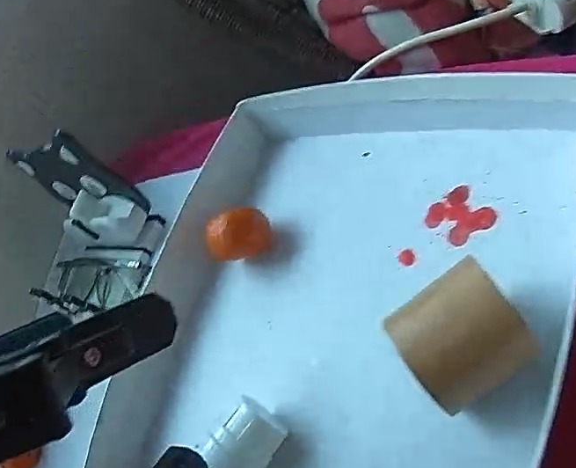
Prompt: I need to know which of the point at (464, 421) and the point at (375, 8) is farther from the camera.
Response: the point at (375, 8)

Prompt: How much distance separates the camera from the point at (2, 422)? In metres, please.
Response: 0.113 m

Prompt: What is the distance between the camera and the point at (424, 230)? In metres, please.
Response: 0.294 m

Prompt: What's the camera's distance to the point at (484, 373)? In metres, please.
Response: 0.201 m

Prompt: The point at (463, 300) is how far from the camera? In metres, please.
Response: 0.206 m

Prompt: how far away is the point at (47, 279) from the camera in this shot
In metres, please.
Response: 0.525 m

